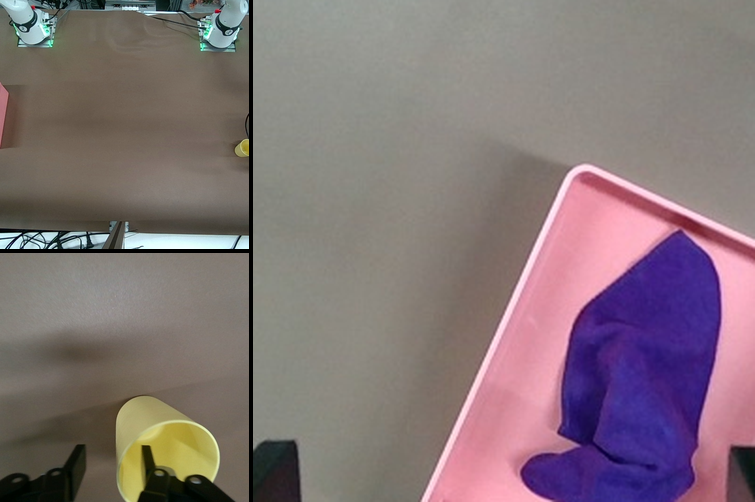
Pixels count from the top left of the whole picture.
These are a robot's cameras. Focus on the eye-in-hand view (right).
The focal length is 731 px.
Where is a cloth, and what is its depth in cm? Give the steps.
Position in the image: (641, 382)
Edges: (568, 350), (703, 399)
Apparent size = sqrt((703 - 568)^2 + (399 - 350)^2) = 144 px
Real size: about 11.6 cm
Distance from the camera = focal length * real size / apparent size = 731 * 11.6 / 144 = 58.9 cm
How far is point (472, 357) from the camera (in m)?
0.59
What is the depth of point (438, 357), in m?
0.60
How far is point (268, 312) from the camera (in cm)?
59.5
